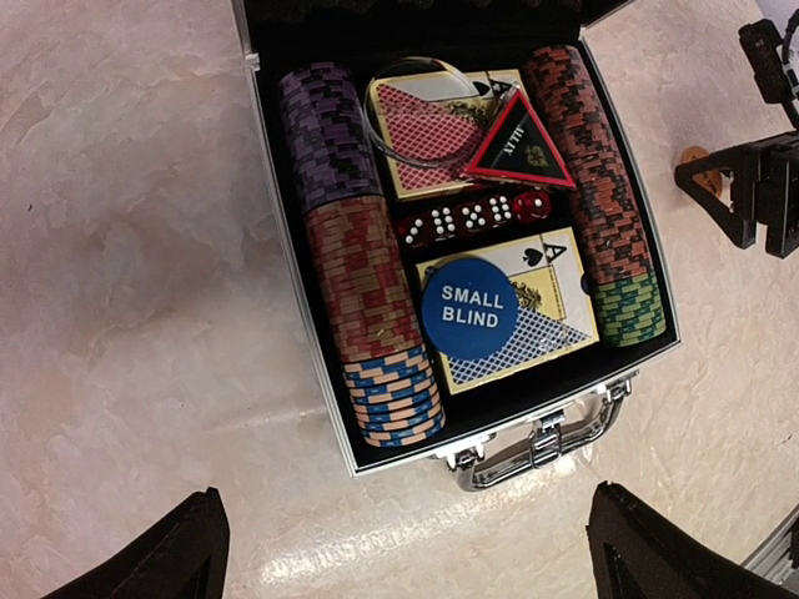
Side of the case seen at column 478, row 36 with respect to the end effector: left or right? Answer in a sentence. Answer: For alignment with the case seen at column 478, row 36, the direction of travel is right.
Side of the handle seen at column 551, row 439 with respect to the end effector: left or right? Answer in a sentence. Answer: For alignment with the handle seen at column 551, row 439, the direction of travel is right.
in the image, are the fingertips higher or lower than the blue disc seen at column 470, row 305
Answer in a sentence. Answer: In the image, the fingertips appear lower than the blue disc seen at column 470, row 305.
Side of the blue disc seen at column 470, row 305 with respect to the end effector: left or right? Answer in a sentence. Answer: For alignment with the blue disc seen at column 470, row 305, the direction of travel is right.
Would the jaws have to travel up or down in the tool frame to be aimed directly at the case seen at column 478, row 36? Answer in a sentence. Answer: In the end effector's frame, the vertical direction toward the case seen at column 478, row 36 is up.
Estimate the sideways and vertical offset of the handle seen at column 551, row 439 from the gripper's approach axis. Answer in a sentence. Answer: The in-plane displacement from the gripper axis to the handle seen at column 551, row 439 amounts to 0.081 m right and 0.079 m down.
